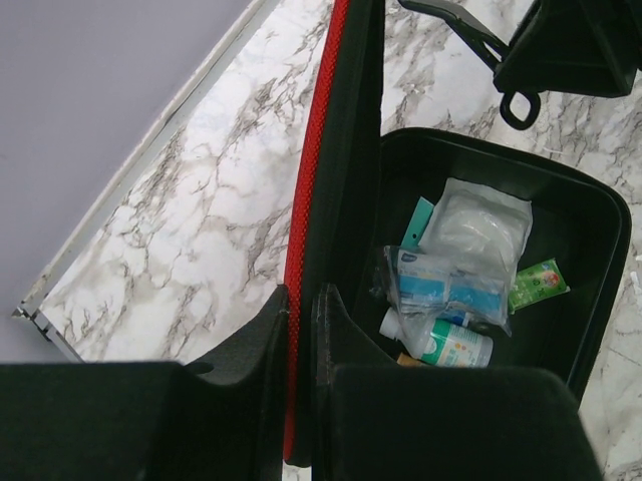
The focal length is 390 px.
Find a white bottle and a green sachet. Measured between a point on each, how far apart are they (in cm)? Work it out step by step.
White bottle: at (435, 341), depth ~ 35.7 cm
Green sachet: at (538, 283), depth ~ 36.7 cm
Gap in the image plane ~ 11.2 cm
Depth gap = 36.7 - 35.7 = 1.0 cm
Distance = sqrt(gap in the image plane**2 + depth gap**2) = sqrt(11.2**2 + 1.0**2) = 11.2 cm
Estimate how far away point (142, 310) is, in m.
0.487
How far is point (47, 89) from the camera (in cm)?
41.6
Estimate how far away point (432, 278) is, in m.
0.365
